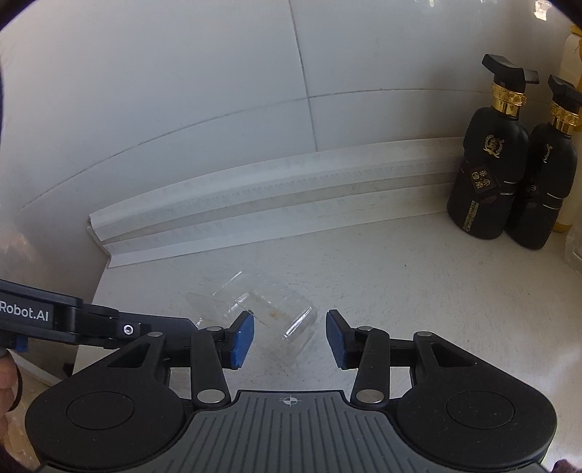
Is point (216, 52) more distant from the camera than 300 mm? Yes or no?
No
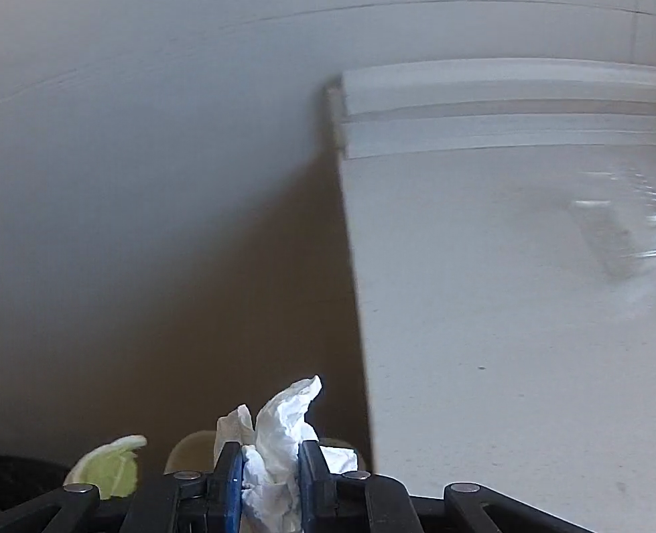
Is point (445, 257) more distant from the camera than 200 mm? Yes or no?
Yes
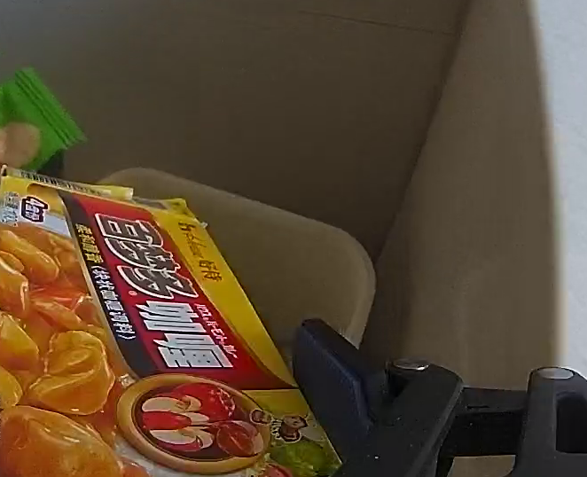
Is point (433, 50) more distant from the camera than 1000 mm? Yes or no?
No
